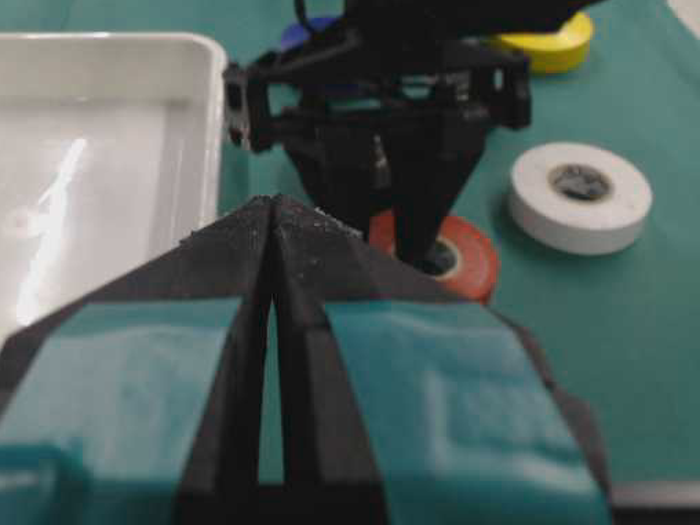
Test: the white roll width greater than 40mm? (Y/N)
Y.
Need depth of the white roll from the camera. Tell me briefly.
Roughly 468mm.
